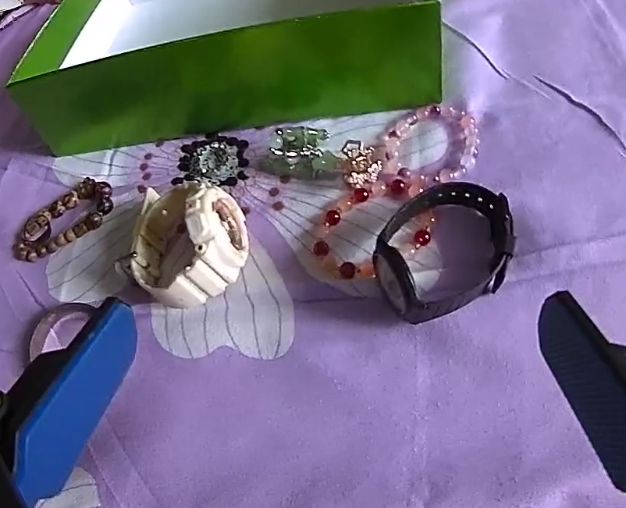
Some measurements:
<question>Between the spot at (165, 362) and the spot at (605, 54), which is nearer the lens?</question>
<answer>The spot at (165, 362)</answer>
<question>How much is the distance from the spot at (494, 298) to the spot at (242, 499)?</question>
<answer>~14.2 centimetres</answer>
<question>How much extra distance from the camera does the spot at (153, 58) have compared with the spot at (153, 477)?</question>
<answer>~4.4 centimetres</answer>
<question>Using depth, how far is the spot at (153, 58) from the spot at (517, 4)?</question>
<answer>~27.1 centimetres</answer>
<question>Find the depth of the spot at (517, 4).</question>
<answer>~30.9 centimetres</answer>
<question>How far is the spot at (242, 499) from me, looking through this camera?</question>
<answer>~18.5 centimetres</answer>
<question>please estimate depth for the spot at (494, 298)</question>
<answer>~21.0 centimetres</answer>
